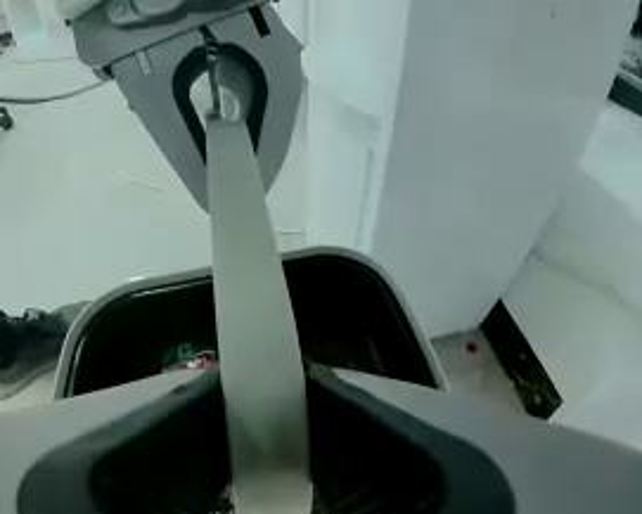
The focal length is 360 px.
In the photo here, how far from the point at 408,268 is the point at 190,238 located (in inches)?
21.39

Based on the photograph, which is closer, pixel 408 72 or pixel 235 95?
pixel 235 95

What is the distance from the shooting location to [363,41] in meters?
0.295

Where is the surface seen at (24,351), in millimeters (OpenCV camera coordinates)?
(-494, 185, 495)

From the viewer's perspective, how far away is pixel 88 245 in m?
0.765

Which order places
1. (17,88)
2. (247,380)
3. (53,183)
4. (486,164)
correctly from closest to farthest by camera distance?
(247,380) < (486,164) < (53,183) < (17,88)

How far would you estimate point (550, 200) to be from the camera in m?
0.440

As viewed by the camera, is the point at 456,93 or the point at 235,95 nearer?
the point at 235,95

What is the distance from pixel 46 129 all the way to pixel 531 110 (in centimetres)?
151.6

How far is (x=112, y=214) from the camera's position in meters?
0.834

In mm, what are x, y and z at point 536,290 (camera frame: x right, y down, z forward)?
(337, 60, 538)

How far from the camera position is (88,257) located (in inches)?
29.23

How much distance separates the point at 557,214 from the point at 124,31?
1.806 feet

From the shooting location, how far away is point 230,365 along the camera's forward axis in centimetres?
10.3

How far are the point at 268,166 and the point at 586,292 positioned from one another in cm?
47.7

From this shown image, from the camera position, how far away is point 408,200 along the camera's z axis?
1.207 feet

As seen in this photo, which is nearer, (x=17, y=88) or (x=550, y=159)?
(x=550, y=159)

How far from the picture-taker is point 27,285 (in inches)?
26.47

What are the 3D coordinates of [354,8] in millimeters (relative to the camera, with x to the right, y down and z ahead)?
(39, -236, 294)

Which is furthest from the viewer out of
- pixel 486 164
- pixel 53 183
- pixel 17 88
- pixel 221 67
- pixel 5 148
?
pixel 17 88

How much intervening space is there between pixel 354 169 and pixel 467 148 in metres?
0.125

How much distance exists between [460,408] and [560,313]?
52.1 centimetres

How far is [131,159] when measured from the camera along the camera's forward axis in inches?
38.47
